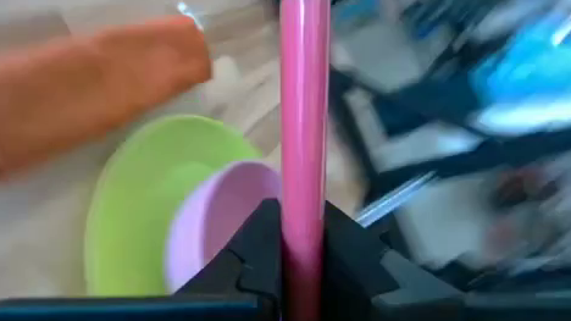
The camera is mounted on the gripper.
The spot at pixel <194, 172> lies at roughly 381 millimeters from the camera.
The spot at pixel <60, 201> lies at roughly 268 millimeters from the camera.
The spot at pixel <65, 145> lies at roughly 259 millimeters from the camera.
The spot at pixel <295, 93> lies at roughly 78 millimeters from the camera.
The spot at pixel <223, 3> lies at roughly 509 millimeters from the camera.
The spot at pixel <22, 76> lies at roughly 243 millimeters from the camera.
